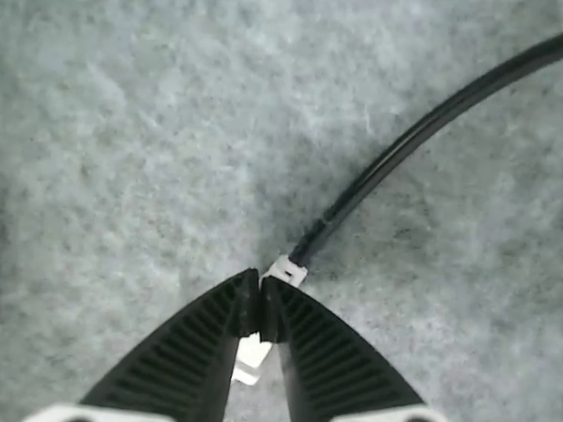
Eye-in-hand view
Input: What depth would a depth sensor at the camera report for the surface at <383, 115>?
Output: 105 mm
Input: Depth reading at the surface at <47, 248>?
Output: 124 mm
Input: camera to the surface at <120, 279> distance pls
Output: 128 mm
